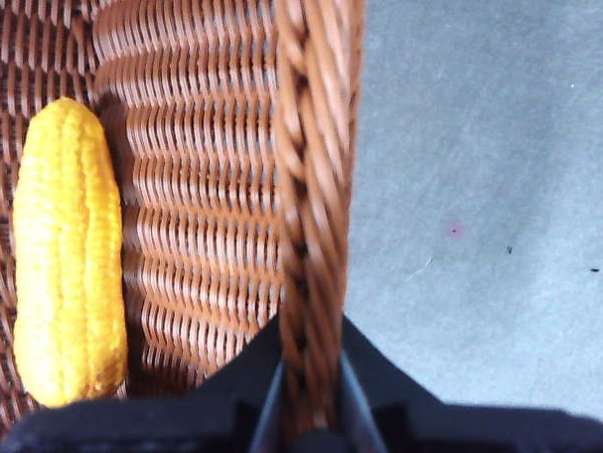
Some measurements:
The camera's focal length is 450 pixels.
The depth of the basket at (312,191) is 0.091 m.
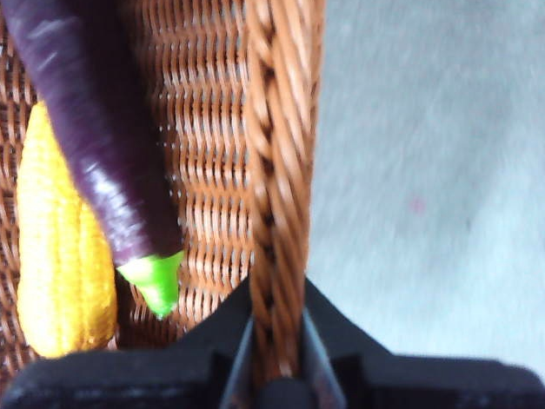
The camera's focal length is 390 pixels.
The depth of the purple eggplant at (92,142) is 0.170 m.
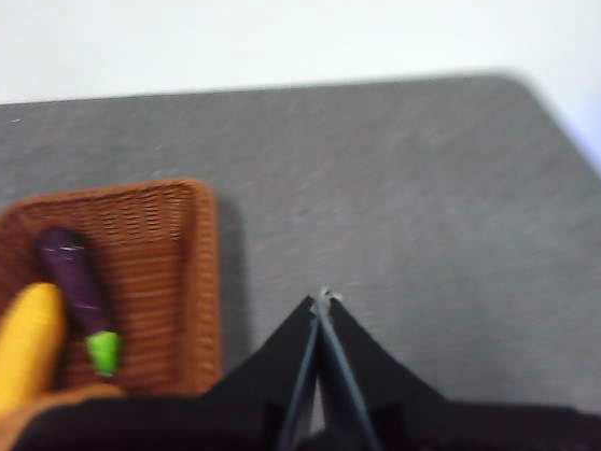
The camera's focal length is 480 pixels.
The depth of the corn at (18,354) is 0.360 m.
